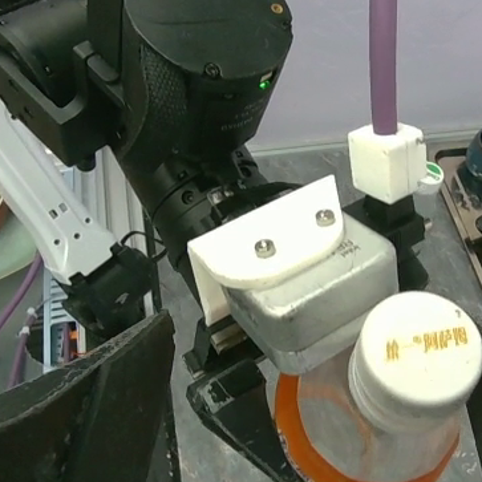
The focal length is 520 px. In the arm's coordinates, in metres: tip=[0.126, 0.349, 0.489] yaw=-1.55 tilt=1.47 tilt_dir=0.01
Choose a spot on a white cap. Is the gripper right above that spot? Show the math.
White cap: at (416, 347)
Spot straight below the gripper: (313, 325)
Error right in the picture: about 0.020 m
Error up in the picture: about -0.019 m
Picture right, in the arm's axes = (cos(yaw), sin(yaw)) = (cos(-1.55), sin(-1.55)) = (0.021, -1.000)
Picture up, in the arm's axes = (-sin(yaw), cos(yaw)) = (1.000, 0.021)
Move = error right * picture right + error up * picture up = 0.020 * (0.021, -1.000) + (-0.019) * (1.000, 0.021) = (-0.019, -0.020) m
New position = tip + move = (0.126, 0.349) + (-0.019, -0.020) = (0.107, 0.329) m
Distance to move = sqrt((-0.019)^2 + (-0.020)^2) = 0.028 m
Lined up (within 0.02 m)? 0.028 >= 0.02, so no
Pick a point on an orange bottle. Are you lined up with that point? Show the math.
Orange bottle: at (365, 464)
Spot straight below the gripper: (313, 325)
Error right in the picture: about 0.018 m
Error up in the picture: about -0.032 m
Picture right, in the arm's axes = (cos(yaw), sin(yaw)) = (cos(-1.55), sin(-1.55)) = (0.021, -1.000)
Picture up, in the arm's axes = (-sin(yaw), cos(yaw)) = (1.000, 0.021)
Move = error right * picture right + error up * picture up = 0.018 * (0.021, -1.000) + (-0.032) * (1.000, 0.021) = (-0.032, -0.019) m
New position = tip + move = (0.126, 0.349) + (-0.032, -0.019) = (0.094, 0.330) m
Distance to move = sqrt((-0.032)^2 + (-0.019)^2) = 0.037 m
Lined up (within 0.02 m)? 0.037 >= 0.02, so no
